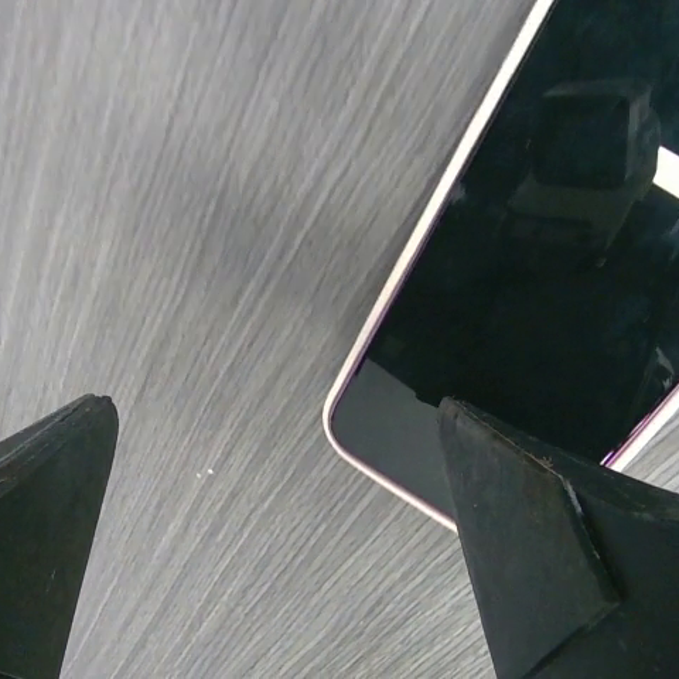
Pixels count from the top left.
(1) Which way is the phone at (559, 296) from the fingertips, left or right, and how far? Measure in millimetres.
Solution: 70 mm right, approximately.
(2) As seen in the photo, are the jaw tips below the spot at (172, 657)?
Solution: No.
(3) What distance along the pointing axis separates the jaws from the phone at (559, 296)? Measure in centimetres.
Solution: 1.3 cm along the approach axis.
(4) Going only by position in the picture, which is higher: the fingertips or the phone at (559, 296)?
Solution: The phone at (559, 296) is higher in the picture.
